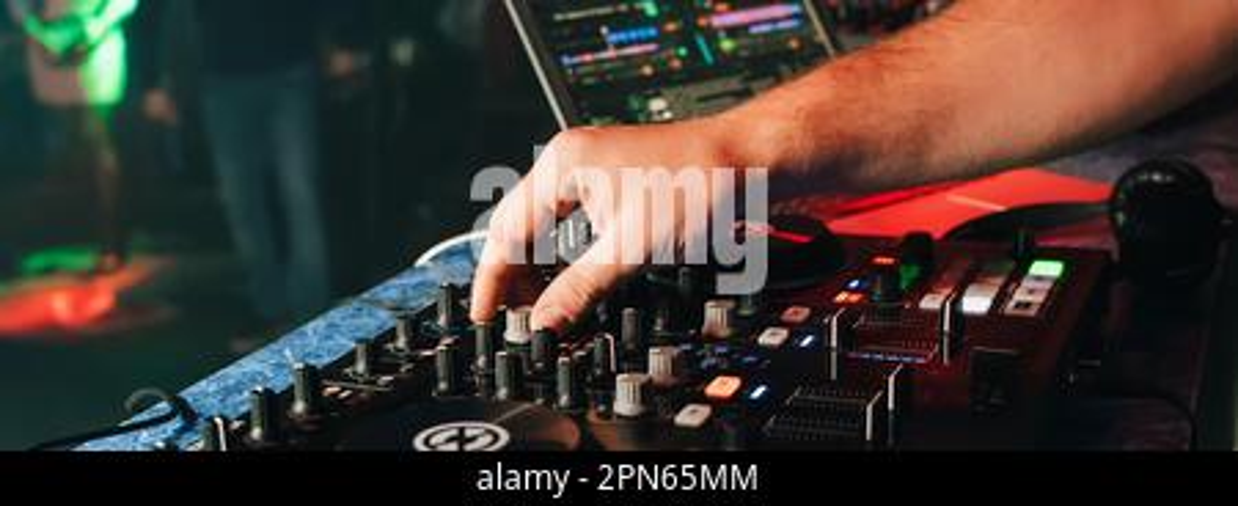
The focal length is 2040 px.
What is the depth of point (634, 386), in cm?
84.2
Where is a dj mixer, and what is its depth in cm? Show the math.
Location: (678, 358)
Opposite edges: (92, 449), (1099, 317)
Size in the image = sqrt((1099 - 92)^2 + (449 - 317)^2) = 1016 px
Actual size: about 45.0 cm
Depth = focal length * actual size / size in the image = 2040 * 45.0 / 1016 = 90.4 cm
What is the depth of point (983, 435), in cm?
81.4
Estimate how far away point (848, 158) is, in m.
0.980
